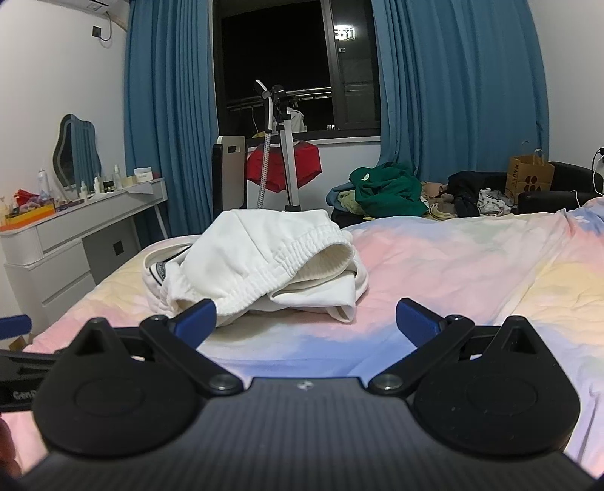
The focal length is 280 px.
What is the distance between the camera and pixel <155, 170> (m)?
I'd estimate 1.894 metres.
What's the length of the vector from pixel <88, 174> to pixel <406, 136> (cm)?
Straight line: 212.6 centimetres.
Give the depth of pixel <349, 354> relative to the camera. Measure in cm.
It's 32.7 centimetres away.
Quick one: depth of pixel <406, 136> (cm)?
Its depth is about 163.5 centimetres.
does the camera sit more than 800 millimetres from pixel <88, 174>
yes
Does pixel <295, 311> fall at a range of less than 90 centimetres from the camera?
yes
